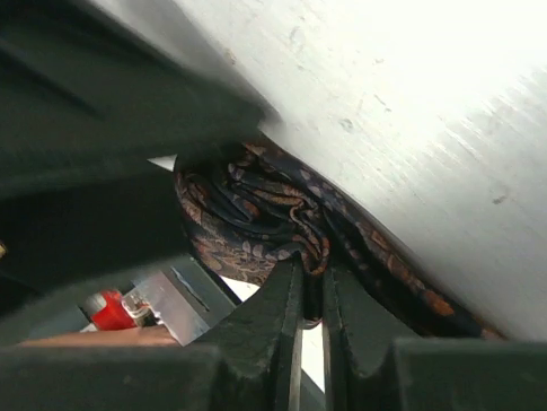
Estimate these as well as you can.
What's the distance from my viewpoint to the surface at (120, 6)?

Somewhere near 17.6 cm.

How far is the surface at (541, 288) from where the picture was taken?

Estimated at 9.0 cm.

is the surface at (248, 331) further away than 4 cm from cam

Yes

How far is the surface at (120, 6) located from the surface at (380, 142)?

I get 11.9 cm.

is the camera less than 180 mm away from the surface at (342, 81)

Yes

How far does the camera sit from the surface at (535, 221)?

About 8.2 cm.

